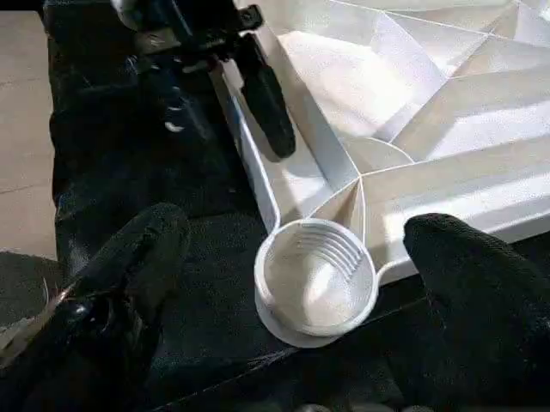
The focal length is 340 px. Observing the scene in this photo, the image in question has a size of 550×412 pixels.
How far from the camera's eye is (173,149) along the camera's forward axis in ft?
0.862

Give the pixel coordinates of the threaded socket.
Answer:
(315, 279)

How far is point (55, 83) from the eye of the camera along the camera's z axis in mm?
292
